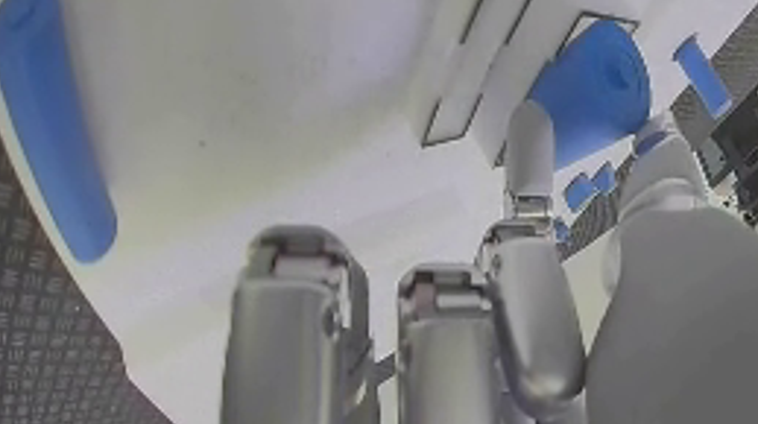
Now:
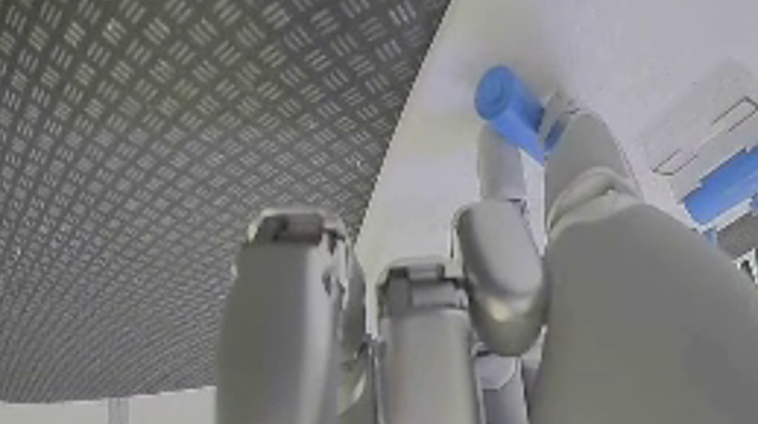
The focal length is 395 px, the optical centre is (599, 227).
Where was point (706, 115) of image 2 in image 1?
[451, 36]
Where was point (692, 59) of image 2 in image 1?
out of view
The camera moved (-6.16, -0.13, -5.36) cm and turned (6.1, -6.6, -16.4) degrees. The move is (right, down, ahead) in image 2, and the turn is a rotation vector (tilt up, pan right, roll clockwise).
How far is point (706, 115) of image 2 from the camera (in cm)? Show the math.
Match in image 1: (451, 36)
Lens distortion: too large to triangulate
Depth by eye ~ 15.9 cm
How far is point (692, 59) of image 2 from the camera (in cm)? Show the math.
Match in image 1: out of view, so can't triangulate
Depth by eye ~ 14.0 cm
